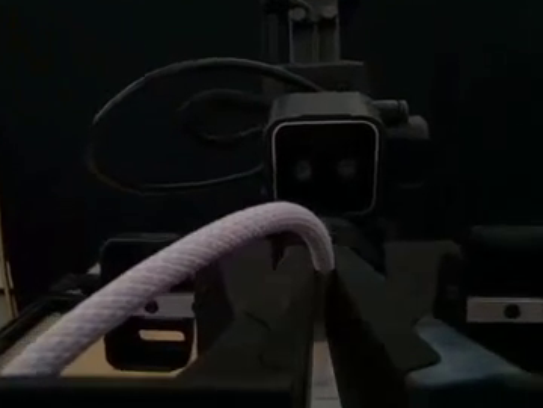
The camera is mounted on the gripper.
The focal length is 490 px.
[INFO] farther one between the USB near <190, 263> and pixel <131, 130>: pixel <131, 130>
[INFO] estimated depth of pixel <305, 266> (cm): 9.5
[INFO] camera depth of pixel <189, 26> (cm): 114.0
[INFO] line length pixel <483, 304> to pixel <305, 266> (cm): 10.9
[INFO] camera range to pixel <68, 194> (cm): 132.5
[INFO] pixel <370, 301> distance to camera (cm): 7.8
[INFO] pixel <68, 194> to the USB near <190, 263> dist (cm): 135.3
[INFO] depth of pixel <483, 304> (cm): 17.6
